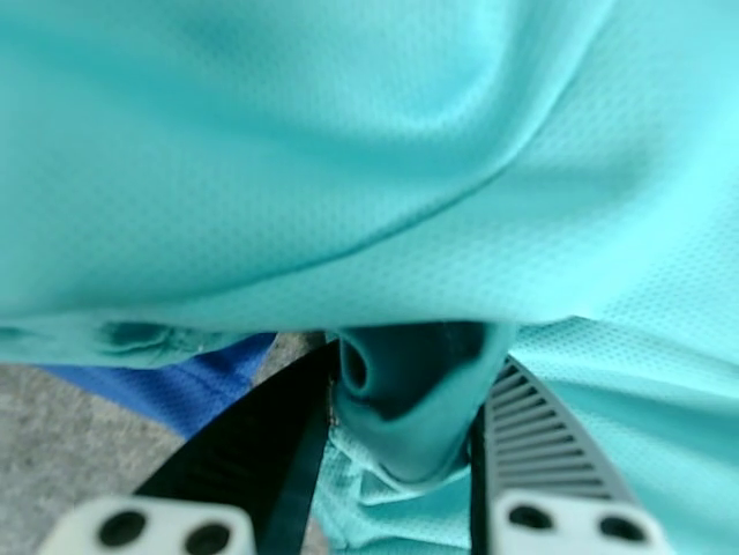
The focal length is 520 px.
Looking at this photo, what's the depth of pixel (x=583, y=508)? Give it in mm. ~75 mm
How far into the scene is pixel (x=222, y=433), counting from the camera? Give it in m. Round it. ~0.10 m
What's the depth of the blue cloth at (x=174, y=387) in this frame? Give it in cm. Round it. ~12 cm
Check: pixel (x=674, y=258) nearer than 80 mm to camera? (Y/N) N
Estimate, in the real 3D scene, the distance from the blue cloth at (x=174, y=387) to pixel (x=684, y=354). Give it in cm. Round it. ~12 cm
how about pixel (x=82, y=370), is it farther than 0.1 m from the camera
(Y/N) Y
